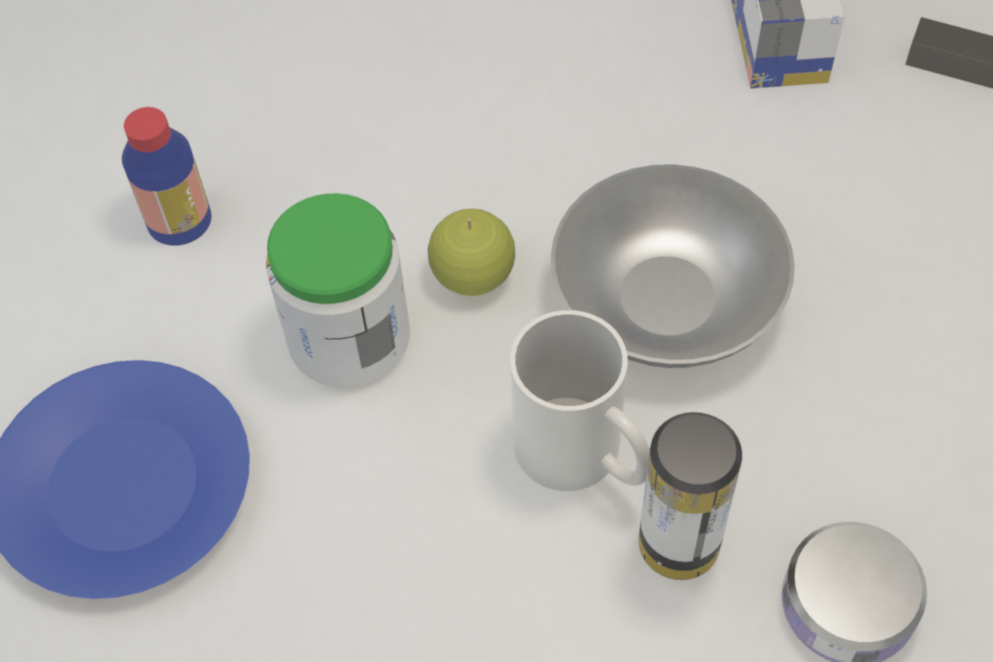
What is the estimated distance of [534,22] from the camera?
3.960 feet

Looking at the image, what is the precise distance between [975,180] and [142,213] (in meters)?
0.622

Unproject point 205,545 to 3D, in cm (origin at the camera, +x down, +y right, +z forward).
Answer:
(13.8, -18.7, 94.8)

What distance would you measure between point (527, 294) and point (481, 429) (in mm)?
115

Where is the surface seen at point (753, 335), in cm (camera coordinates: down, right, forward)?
(0.3, 17.5, 100.1)

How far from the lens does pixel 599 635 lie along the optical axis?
92.6 centimetres

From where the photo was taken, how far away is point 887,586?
90.1cm

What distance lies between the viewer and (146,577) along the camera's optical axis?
0.939 meters

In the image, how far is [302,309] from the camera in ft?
3.095

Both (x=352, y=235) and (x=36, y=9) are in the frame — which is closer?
(x=352, y=235)

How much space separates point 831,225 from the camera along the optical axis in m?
1.089

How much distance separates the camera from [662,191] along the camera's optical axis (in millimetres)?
1073

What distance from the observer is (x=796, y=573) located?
0.907 m

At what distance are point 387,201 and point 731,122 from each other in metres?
0.275

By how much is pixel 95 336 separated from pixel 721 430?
469 millimetres

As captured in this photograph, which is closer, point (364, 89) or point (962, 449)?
point (962, 449)

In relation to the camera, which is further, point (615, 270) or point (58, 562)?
point (615, 270)
